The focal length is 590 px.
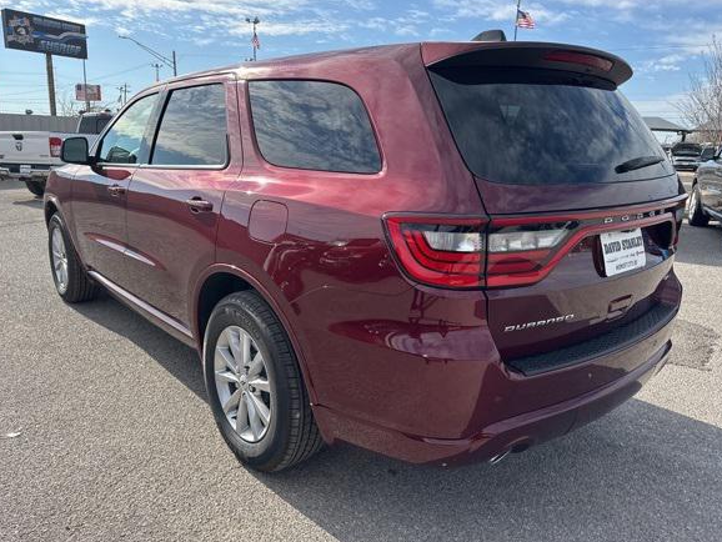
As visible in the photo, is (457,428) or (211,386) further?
(211,386)

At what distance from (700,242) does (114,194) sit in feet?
28.2

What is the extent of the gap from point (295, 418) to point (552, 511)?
116 centimetres

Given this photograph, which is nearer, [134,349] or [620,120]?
[620,120]

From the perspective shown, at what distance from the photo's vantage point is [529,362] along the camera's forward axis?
2.06m

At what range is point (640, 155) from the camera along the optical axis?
8.36ft

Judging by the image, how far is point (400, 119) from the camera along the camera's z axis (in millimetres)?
2107

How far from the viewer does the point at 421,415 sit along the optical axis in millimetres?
2007

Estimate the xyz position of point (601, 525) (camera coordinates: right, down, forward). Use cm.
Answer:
(99, 104, 244)

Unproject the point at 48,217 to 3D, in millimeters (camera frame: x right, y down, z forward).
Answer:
(-2864, -486, 5338)

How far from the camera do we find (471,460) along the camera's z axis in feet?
6.71

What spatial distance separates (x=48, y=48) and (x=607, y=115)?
4230 cm

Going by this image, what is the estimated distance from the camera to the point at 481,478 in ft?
8.99

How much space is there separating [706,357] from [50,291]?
5.63 metres

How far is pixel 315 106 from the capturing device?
2463 millimetres

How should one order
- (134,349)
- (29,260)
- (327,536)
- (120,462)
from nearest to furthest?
(327,536)
(120,462)
(134,349)
(29,260)

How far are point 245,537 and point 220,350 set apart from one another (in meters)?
0.88

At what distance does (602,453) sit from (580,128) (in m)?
1.64

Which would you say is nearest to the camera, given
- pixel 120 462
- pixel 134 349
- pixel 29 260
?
pixel 120 462

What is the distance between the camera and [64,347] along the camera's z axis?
417 cm

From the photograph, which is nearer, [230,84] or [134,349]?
[230,84]

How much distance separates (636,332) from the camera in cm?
246

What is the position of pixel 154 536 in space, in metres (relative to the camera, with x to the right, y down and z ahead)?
(-0.80, 1.03, 2.28)
